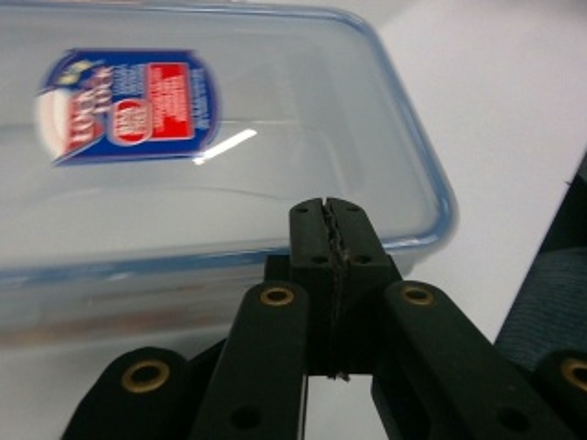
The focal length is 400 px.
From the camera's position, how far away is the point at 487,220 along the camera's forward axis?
219 mm

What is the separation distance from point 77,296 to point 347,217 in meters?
0.116

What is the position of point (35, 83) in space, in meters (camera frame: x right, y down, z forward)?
(-0.133, -0.071, 0.202)

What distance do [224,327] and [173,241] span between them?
4.4 centimetres

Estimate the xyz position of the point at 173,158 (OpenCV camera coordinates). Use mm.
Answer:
(-59, -30, 194)

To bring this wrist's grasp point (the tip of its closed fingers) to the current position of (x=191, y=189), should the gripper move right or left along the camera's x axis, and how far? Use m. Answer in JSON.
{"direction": "left", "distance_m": 0.056}

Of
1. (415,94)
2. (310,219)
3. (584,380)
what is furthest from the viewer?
(415,94)

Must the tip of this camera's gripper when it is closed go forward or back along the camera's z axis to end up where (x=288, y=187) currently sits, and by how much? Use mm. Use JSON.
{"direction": "forward", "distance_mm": 85}

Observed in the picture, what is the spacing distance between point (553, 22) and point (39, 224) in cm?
41.5

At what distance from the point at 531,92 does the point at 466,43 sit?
6.2cm

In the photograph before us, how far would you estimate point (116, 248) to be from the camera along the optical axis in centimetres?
17.0

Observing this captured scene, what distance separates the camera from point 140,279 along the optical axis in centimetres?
15.7

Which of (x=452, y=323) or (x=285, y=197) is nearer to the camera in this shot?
(x=452, y=323)

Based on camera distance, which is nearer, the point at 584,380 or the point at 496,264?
the point at 584,380

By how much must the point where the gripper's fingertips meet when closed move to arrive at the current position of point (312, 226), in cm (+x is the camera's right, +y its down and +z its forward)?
(-0.3, 0.0, -1.4)

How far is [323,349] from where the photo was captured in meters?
0.083

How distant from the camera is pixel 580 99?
29.4 cm

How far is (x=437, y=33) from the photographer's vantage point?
30.7cm

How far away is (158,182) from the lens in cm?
18.8

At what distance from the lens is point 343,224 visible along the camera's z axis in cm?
9.8

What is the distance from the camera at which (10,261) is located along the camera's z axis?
16.0 cm

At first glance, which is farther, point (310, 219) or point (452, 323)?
point (310, 219)

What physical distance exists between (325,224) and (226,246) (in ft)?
0.281

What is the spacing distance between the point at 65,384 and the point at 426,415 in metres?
0.137

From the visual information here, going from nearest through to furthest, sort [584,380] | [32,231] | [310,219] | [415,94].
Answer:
[584,380] → [310,219] → [32,231] → [415,94]

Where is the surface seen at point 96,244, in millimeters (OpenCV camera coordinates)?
(-85, 11, 169)

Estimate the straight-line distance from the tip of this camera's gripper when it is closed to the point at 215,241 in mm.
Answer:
80
